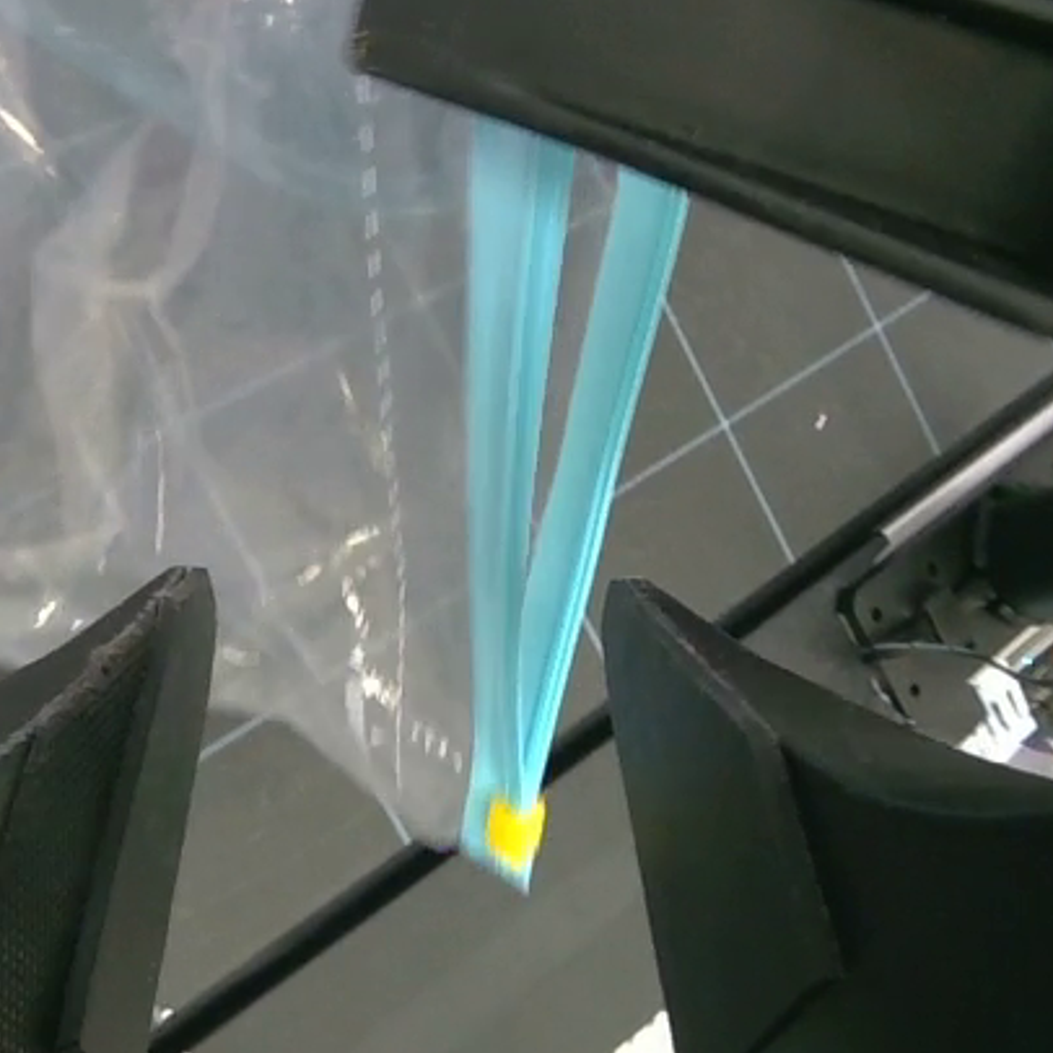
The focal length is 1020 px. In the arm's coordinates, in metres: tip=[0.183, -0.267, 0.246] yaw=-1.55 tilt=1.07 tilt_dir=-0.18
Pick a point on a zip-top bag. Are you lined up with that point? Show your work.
Zip-top bag: pixel (118, 317)
Going straight down, the gripper lands at: (197, 623)
Gap right in the picture ≈ -0.033 m
Gap up in the picture ≈ 0.108 m
Picture right, in the arm's axes = (cos(yaw), sin(yaw)) = (cos(-1.55), sin(-1.55)) = (0.021, -1.000)
Picture up, in the arm's axes = (-sin(yaw), cos(yaw)) = (1.000, 0.021)
Move = gap right × picture right + gap up × picture up = -0.033 × (0.021, -1.000) + 0.108 × (1.000, 0.021) = (0.107, 0.035) m
New position = tip + move = (0.183, -0.267) + (0.107, 0.035) = (0.290, -0.232) m
Distance to move = √(0.107² + 0.035²) = 0.113 m
Lined up (within 0.02 m)? 0.113 ≥ 0.02, so no
